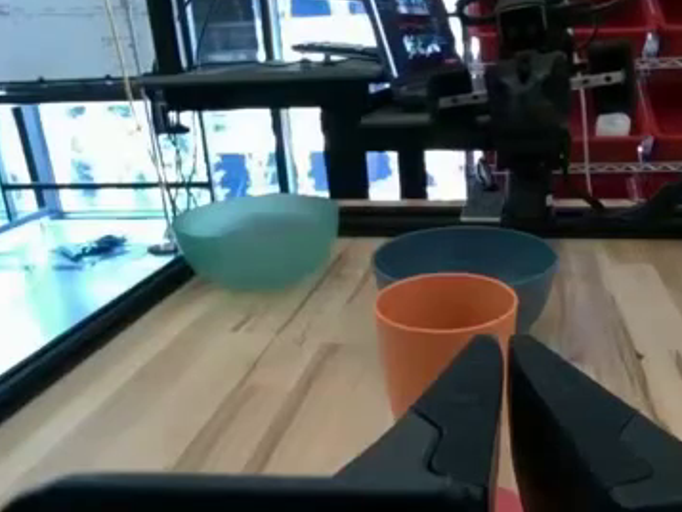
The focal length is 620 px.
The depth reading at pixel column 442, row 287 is 36 cm.
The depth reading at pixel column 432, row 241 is 54 cm.
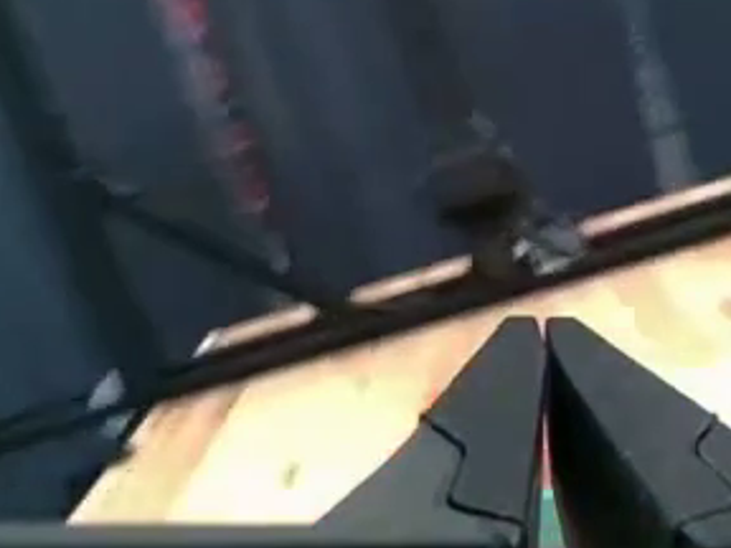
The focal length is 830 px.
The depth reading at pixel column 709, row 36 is 90 cm.
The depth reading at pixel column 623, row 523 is 7 cm.
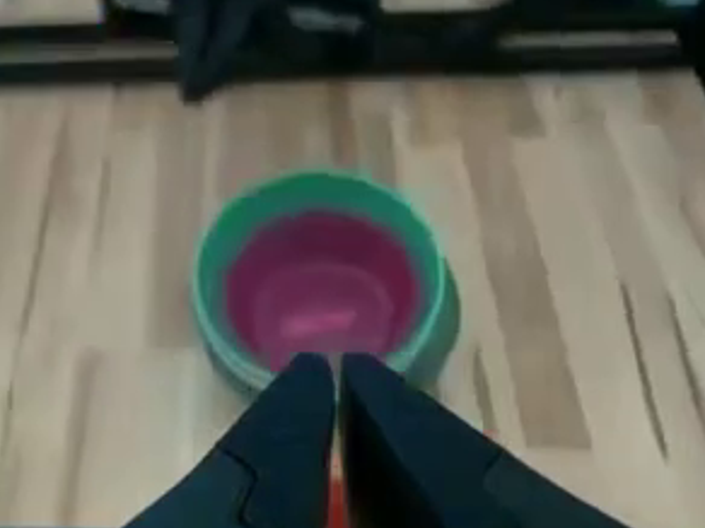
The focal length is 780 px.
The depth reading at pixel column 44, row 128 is 66 cm.
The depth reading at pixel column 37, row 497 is 48 cm.
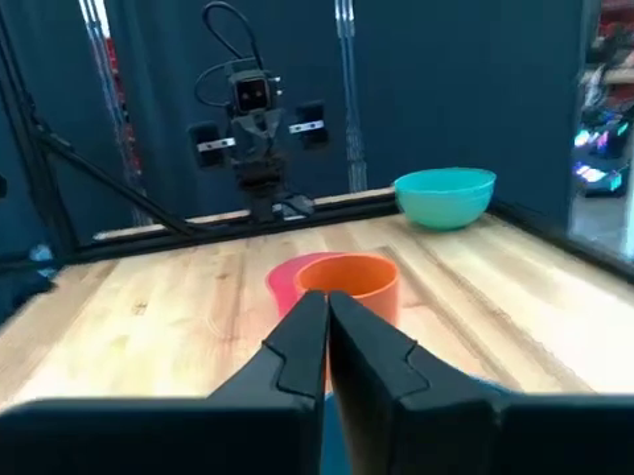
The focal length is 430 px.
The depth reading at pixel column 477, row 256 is 57 cm.
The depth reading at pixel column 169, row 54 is 144 cm.
